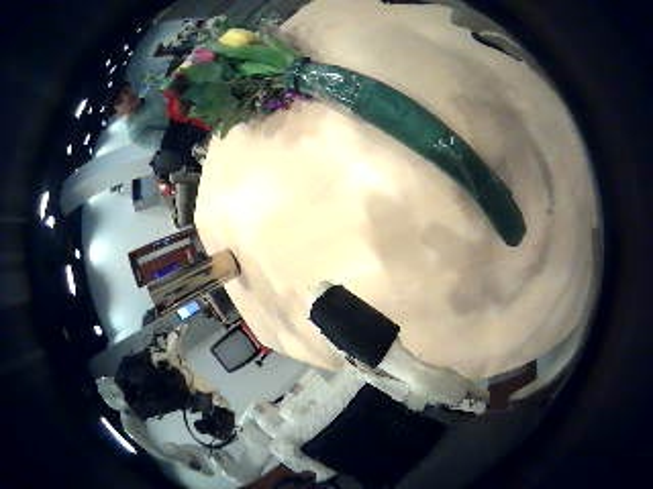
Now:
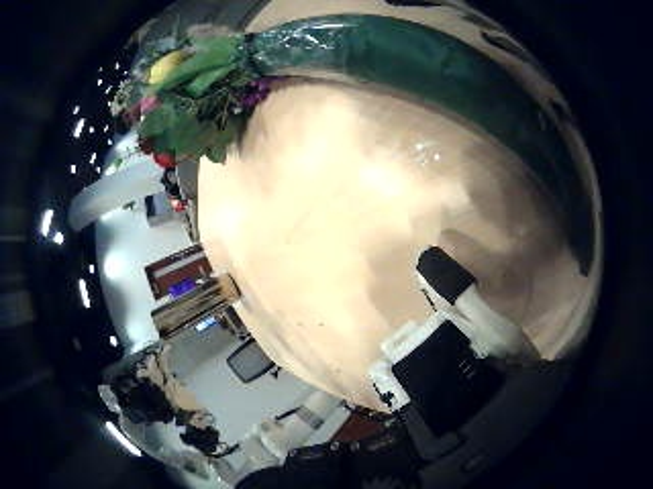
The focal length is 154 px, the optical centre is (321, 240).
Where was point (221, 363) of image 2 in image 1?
[204, 352]
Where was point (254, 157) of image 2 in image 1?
[285, 135]
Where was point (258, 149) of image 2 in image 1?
[291, 128]
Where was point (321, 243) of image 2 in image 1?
[344, 205]
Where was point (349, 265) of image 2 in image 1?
[366, 222]
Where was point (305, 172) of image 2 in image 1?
[337, 150]
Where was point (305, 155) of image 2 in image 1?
[338, 138]
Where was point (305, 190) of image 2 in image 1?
[335, 163]
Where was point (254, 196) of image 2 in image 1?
[279, 168]
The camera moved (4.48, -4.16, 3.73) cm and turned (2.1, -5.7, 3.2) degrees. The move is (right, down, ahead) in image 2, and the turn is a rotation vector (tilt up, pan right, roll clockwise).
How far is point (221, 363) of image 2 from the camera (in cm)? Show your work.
In image 1: (204, 352)
Lens distortion: too large to triangulate
Depth by eye ≈ 158.9 cm
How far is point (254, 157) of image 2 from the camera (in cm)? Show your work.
In image 1: (285, 135)
Lens distortion: too large to triangulate
Depth by eye ≈ 17.3 cm
